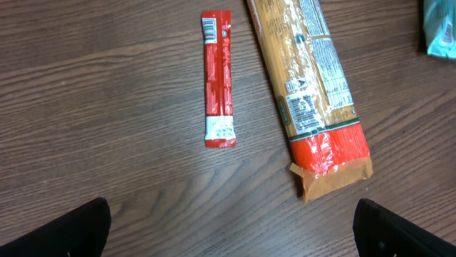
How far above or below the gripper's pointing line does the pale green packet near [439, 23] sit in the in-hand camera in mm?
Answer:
Up: 64 millimetres
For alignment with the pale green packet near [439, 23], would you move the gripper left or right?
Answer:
Right
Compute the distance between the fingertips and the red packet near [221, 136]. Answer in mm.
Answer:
Roughly 157 millimetres
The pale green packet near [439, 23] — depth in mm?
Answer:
Roughly 296 millimetres
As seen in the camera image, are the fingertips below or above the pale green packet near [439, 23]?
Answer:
Below
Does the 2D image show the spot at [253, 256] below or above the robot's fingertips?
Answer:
Below
